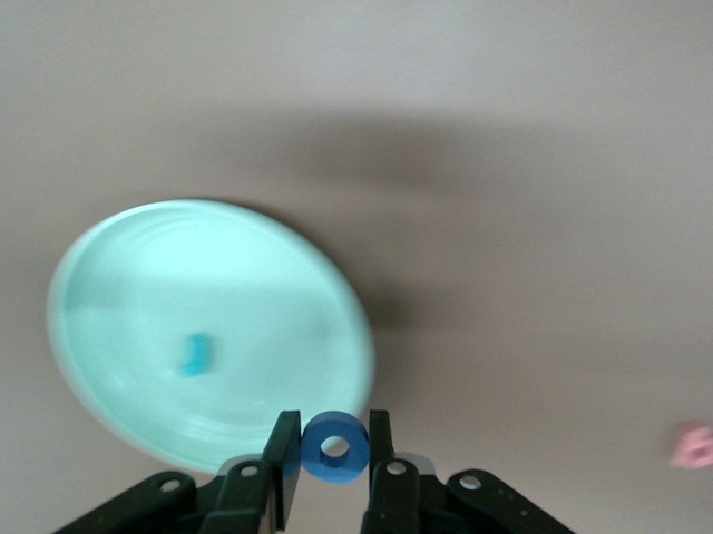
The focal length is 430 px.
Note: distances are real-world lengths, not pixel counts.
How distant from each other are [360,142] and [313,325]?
0.116 m

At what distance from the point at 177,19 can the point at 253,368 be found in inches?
8.38

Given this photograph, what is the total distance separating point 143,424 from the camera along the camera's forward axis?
31.1 centimetres

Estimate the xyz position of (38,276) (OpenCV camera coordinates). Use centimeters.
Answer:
(-21.8, 0.3, 29.1)

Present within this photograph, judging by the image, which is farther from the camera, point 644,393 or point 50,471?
point 50,471

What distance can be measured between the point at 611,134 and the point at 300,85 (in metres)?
0.167

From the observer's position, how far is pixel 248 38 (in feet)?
0.739

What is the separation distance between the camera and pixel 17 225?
278 millimetres

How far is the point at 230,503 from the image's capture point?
0.326ft

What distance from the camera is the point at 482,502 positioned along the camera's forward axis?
0.331 ft

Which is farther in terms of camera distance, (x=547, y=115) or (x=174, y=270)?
(x=174, y=270)

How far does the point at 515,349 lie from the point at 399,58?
0.617 feet

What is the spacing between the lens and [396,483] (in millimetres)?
110

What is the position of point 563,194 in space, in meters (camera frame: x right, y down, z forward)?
(0.113, -0.043, 0.239)

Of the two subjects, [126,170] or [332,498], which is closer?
[126,170]

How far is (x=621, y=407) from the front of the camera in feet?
0.940

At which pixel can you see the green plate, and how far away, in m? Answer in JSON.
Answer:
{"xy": [135, 289], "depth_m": 0.282}

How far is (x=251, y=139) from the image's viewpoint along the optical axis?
0.801ft
